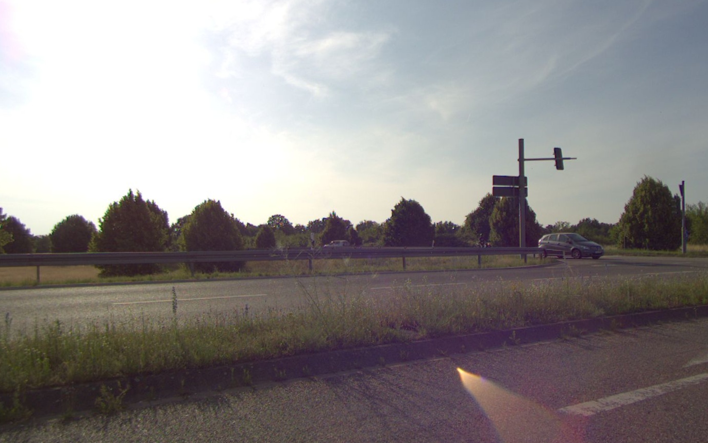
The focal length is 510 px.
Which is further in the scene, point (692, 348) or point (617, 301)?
point (617, 301)

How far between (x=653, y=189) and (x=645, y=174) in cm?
251

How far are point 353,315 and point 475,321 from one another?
177 cm

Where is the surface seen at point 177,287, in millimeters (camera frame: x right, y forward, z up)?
(-3987, 11391, -1437)

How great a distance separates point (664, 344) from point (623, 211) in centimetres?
5354

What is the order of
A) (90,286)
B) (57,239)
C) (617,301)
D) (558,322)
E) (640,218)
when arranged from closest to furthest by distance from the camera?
1. (558,322)
2. (617,301)
3. (90,286)
4. (640,218)
5. (57,239)

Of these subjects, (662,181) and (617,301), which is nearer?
(617,301)

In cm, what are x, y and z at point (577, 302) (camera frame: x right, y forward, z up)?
(364, 829, -127)

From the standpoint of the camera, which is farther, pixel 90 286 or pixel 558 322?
pixel 90 286

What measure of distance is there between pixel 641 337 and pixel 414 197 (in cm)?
6859

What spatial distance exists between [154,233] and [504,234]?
4366 cm

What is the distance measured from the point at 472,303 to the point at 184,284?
721 cm

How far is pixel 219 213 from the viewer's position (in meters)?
44.9

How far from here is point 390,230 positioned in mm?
71799

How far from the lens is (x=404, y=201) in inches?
2860

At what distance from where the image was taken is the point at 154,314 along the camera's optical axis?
8055 millimetres

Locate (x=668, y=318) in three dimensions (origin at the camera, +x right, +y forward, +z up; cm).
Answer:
(523, 846, -155)

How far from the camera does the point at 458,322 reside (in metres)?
6.93

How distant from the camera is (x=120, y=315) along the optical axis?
790cm

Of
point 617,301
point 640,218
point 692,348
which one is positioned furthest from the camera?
point 640,218

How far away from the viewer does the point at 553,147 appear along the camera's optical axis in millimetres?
33707

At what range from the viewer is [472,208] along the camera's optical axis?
77.4m

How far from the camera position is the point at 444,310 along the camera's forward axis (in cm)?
723
